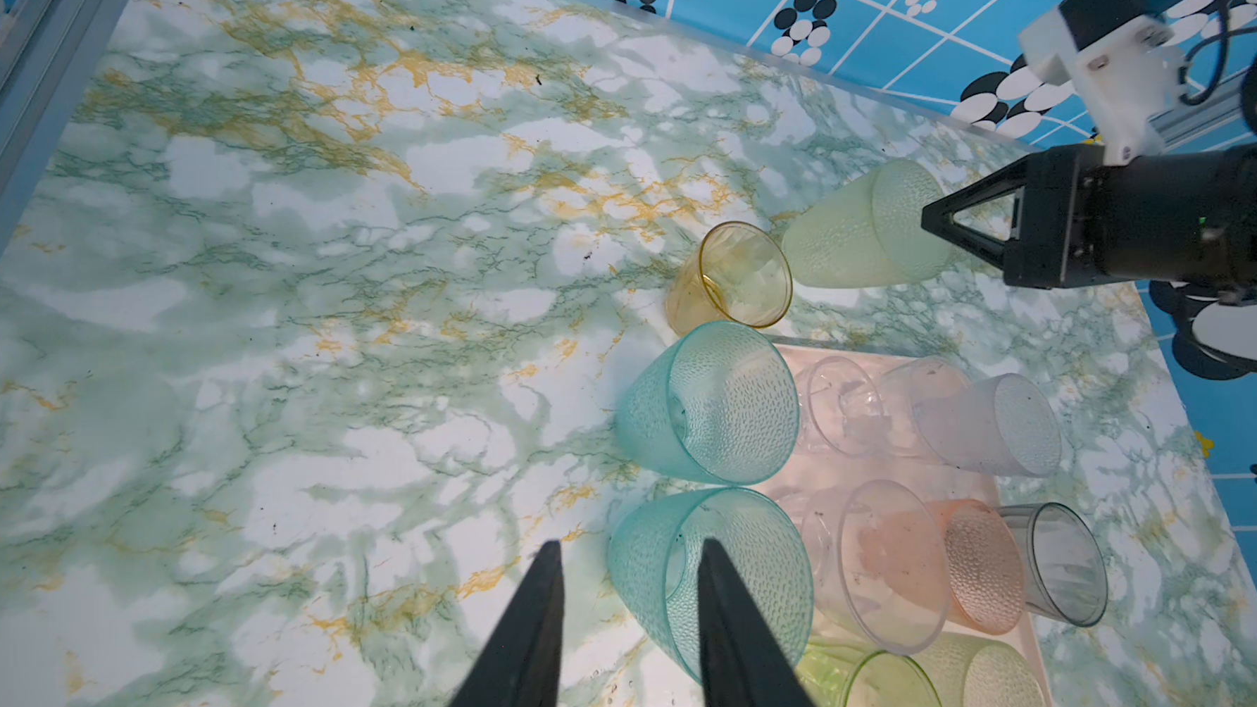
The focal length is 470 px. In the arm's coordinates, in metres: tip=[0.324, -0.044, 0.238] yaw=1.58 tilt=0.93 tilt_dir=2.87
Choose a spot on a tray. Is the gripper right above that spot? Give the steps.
Tray: pixel (813, 471)
Spot straight below the gripper: (494, 530)
Error right in the picture ≈ 0.244 m
Error up in the picture ≈ 0.037 m
Picture right, in the arm's axes = (cos(yaw), sin(yaw)) = (cos(1.58), sin(1.58)) = (-0.009, 1.000)
Picture up, in the arm's axes = (-sin(yaw), cos(yaw)) = (-1.000, -0.009)
Move = error right * picture right + error up * picture up = 0.244 * (-0.009, 1.000) + 0.037 * (-1.000, -0.009) = (-0.039, 0.244) m
Goal = tip + move = (0.324, -0.044) + (-0.039, 0.244) = (0.285, 0.200) m
Distance to move = sqrt((-0.039)^2 + 0.244^2) = 0.247 m
Lined up (within 0.02 m)? 0.247 >= 0.02, so no
